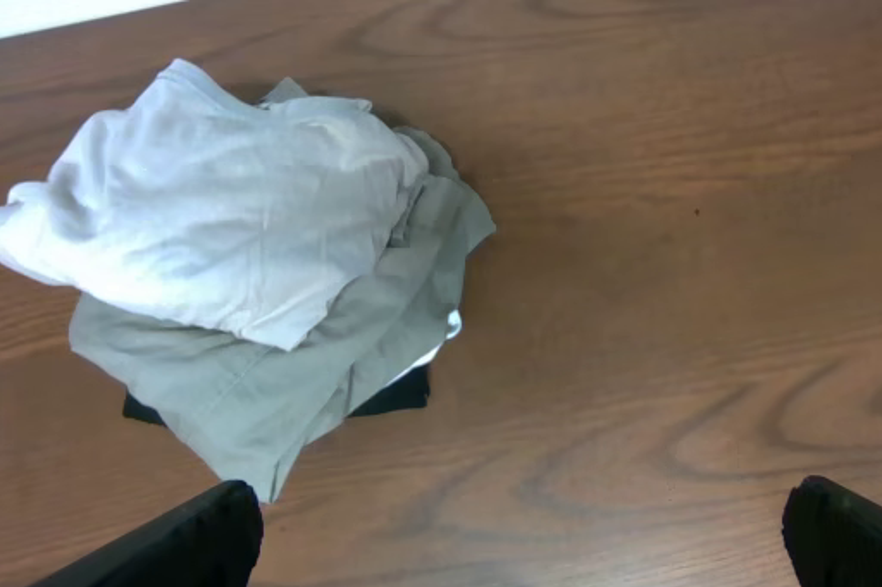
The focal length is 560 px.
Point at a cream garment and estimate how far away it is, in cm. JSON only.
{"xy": [216, 207], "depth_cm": 33.7}
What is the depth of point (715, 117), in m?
0.545
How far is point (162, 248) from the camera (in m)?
0.322
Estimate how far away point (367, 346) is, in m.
0.365
